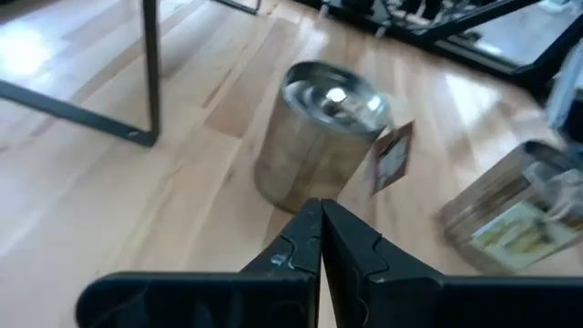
Input: Can you see whether the point at (201, 86) or the point at (132, 218) is farther from the camera?
Output: The point at (201, 86)
Input: What's the camera's distance to the point at (233, 250)?
Output: 20.0 cm
Input: From this vantage point, how far off is the point at (185, 251)?
Output: 19.0 cm
Input: I need to know which is nearer the camera, the point at (44, 105) or the point at (87, 244).
Output: The point at (87, 244)
